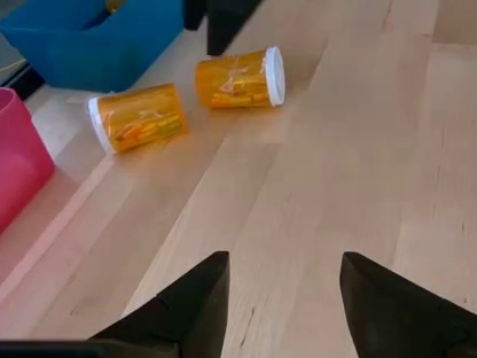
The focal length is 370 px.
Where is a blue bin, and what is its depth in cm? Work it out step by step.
Pixel: (91, 49)
Edge pixels: (13, 45), (166, 45)
Size in pixels = 166 - 13 = 153 px
Real size ~ 15.0 cm
Distance = focal length * real size / size in pixels = 370 * 15.0 / 153 = 36.3 cm
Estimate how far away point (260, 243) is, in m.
0.24
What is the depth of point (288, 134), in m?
0.30
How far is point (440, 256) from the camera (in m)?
0.21
